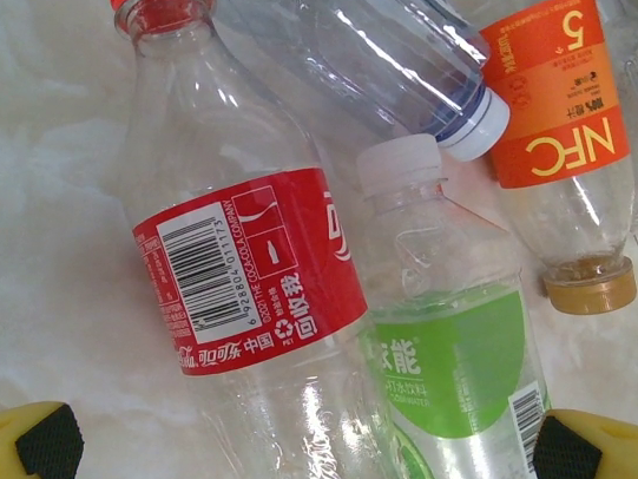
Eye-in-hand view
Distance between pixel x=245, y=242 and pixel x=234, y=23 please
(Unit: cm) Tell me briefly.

About 12.0 centimeters apart.

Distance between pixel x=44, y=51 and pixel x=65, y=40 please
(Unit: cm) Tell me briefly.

About 0.8 centimeters apart.

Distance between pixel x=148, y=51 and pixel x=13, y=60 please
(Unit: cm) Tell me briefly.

About 5.4 centimeters apart.

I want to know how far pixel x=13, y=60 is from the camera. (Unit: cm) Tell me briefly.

15.2 centimeters.

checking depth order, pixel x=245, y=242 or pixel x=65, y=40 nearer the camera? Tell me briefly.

The closer one is pixel x=245, y=242.

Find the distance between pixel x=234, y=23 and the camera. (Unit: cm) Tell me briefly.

The depth is 19.5 centimeters.

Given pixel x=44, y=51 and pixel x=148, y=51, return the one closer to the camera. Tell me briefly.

I'd say pixel x=148, y=51.

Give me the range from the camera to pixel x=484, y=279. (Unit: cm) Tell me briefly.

It's roughly 16.3 centimeters from the lens.

